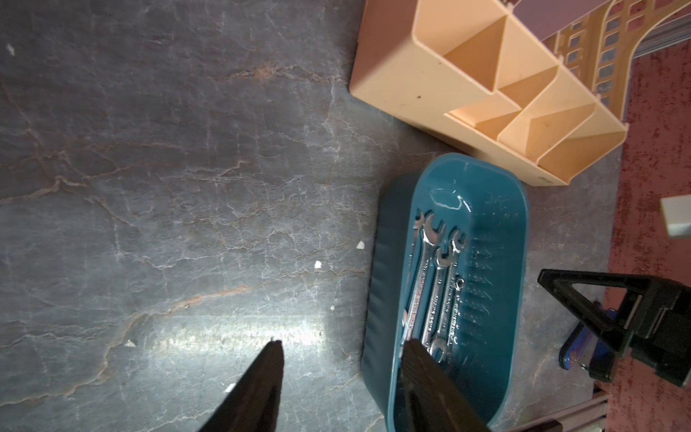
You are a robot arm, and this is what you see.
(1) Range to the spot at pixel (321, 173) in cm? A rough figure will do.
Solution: 23
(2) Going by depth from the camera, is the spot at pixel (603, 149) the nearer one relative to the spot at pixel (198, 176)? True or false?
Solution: false
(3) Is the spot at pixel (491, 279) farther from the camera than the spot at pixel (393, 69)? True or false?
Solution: true
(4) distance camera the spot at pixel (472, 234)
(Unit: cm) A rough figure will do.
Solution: 31
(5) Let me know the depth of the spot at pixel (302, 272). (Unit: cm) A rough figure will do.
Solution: 22
